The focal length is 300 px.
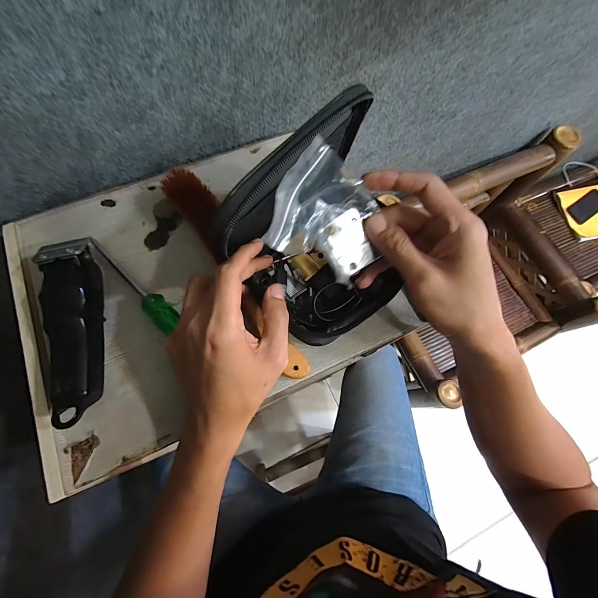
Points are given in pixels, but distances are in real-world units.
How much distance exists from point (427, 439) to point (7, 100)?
134.2 cm

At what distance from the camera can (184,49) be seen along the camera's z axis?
29.9 cm

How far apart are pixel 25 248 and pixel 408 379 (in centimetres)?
88.3

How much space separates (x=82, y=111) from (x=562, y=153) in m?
1.043

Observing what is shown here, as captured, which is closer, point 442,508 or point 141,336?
point 141,336

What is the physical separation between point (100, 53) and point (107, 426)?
0.351 m

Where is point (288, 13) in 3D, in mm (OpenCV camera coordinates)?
(-11, -302, 312)

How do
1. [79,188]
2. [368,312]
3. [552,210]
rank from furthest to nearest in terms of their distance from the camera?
[552,210]
[79,188]
[368,312]

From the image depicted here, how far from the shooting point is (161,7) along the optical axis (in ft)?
0.870

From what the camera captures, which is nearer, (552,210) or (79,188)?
(79,188)

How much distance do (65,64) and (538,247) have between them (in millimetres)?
1182

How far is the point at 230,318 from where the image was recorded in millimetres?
225

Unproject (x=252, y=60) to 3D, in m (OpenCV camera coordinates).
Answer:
(-0.053, -0.273, 0.337)

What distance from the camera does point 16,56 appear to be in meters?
0.251

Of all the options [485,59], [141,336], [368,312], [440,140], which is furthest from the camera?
[440,140]

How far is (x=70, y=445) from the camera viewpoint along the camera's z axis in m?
0.279

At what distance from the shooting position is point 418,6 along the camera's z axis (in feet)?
1.200

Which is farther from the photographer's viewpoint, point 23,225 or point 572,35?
point 572,35

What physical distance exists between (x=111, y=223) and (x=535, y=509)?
1.910ft

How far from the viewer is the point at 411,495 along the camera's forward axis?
1.732 ft

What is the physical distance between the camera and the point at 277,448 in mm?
1082

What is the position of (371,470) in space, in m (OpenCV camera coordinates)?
(0.134, 0.318, 0.547)

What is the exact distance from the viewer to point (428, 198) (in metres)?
0.224
